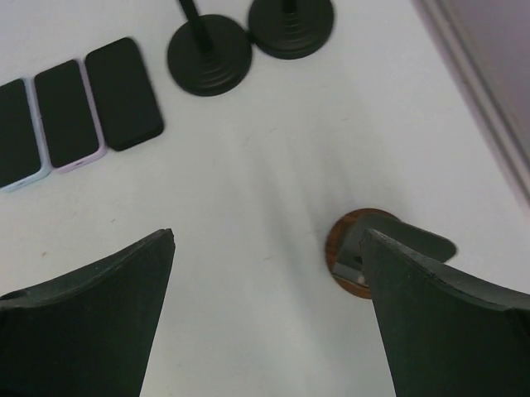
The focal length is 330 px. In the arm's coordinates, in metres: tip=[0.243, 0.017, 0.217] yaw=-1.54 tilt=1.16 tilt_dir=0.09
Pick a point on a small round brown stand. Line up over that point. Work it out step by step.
Small round brown stand: pixel (359, 289)
Where the gripper would land: (293, 267)
Error right in the image ≈ 0.066 m
Error up in the image ≈ -0.023 m
Image right, in the arm's axes = (cos(yaw), sin(yaw)) = (cos(-1.54), sin(-1.54)) = (0.031, -1.000)
Image up, in the arm's axes = (-sin(yaw), cos(yaw)) = (1.000, 0.031)
Move = error right * image right + error up * image up = 0.066 * (0.031, -1.000) + (-0.023) * (1.000, 0.031) = (-0.021, -0.067) m
Target = tip + move = (0.243, 0.017) + (-0.021, -0.067) = (0.222, -0.050) m
Distance to move = sqrt((-0.021)^2 + (-0.067)^2) = 0.070 m
Lined up already (within 0.02 m)? 0.070 >= 0.02, so no
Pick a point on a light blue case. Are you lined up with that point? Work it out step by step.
Light blue case: pixel (45, 169)
Where the gripper would land: (293, 267)
Error right in the image ≈ -0.303 m
Error up in the image ≈ 0.119 m
Image right, in the arm's axes = (cos(yaw), sin(yaw)) = (cos(-1.54), sin(-1.54)) = (0.031, -1.000)
Image up, in the arm's axes = (-sin(yaw), cos(yaw)) = (1.000, 0.031)
Move = error right * image right + error up * image up = -0.303 * (0.031, -1.000) + 0.119 * (1.000, 0.031) = (0.110, 0.307) m
Target = tip + move = (0.243, 0.017) + (0.110, 0.307) = (0.353, 0.324) m
Distance to move = sqrt(0.110^2 + 0.307^2) = 0.326 m
Lined up (within 0.02 m)? 0.326 >= 0.02, so no
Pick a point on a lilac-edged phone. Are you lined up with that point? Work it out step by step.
Lilac-edged phone: pixel (67, 107)
Where the gripper would land: (293, 267)
Error right in the image ≈ -0.279 m
Error up in the image ≈ 0.198 m
Image right, in the arm's axes = (cos(yaw), sin(yaw)) = (cos(-1.54), sin(-1.54)) = (0.031, -1.000)
Image up, in the arm's axes = (-sin(yaw), cos(yaw)) = (1.000, 0.031)
Move = error right * image right + error up * image up = -0.279 * (0.031, -1.000) + 0.198 * (1.000, 0.031) = (0.189, 0.285) m
Target = tip + move = (0.243, 0.017) + (0.189, 0.285) = (0.432, 0.302) m
Distance to move = sqrt(0.189^2 + 0.285^2) = 0.342 m
Lined up (within 0.02 m)? 0.342 >= 0.02, so no
